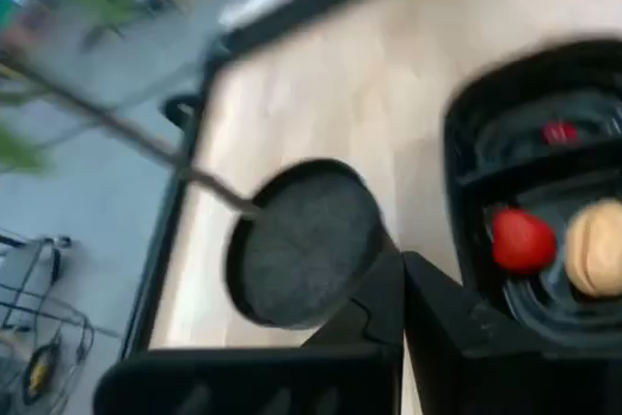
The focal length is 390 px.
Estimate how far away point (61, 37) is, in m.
4.52
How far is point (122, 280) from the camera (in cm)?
208.0
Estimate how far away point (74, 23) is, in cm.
451.5
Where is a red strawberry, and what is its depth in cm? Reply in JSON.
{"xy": [524, 237], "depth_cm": 25.5}
